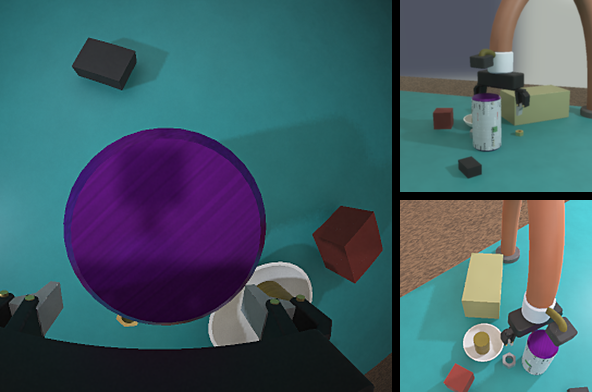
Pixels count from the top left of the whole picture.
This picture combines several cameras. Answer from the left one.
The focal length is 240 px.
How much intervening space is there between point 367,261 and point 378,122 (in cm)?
17.3

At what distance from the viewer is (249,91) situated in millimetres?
194

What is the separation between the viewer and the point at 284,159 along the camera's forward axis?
0.205 metres

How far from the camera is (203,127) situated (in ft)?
0.618

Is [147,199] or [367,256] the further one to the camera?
[367,256]

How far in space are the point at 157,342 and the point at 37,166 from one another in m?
0.198

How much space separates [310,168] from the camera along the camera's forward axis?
21.1 centimetres

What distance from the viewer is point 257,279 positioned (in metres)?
0.204

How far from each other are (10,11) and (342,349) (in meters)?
0.607

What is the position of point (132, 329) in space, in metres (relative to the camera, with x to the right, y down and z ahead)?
(-0.056, 0.127, 0.192)

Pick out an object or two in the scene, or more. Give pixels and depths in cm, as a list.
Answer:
- block [105,63]: 15.1 cm
- can [164,227]: 6.6 cm
- cube [349,242]: 17.1 cm

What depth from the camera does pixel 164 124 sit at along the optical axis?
0.182 metres

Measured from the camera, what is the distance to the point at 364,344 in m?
0.265

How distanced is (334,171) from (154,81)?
0.196 m

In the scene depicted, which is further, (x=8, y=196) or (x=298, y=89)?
(x=298, y=89)

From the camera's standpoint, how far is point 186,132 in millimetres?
68

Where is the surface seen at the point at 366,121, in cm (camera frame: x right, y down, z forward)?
(20.9, -8.7, 22.4)
